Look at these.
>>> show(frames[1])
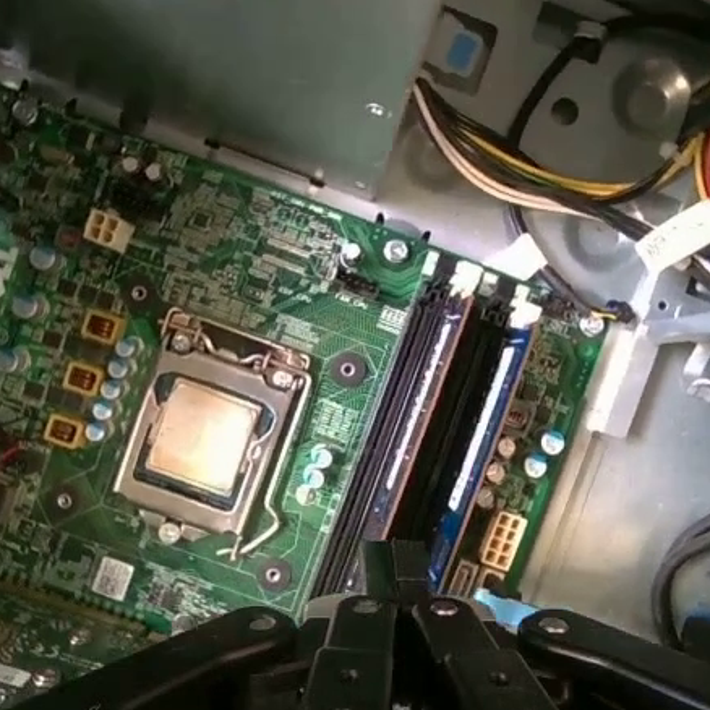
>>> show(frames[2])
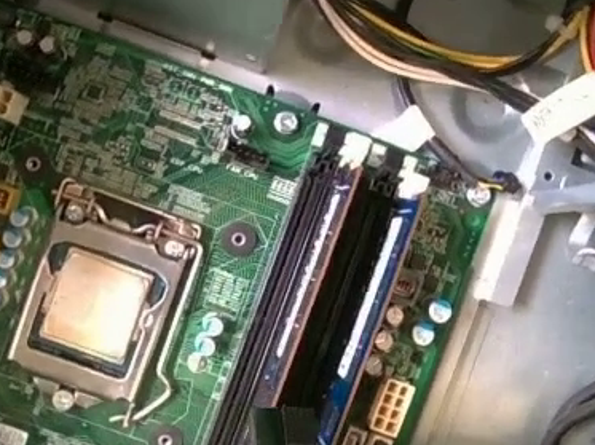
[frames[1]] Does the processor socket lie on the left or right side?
Left
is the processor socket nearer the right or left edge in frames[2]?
Left
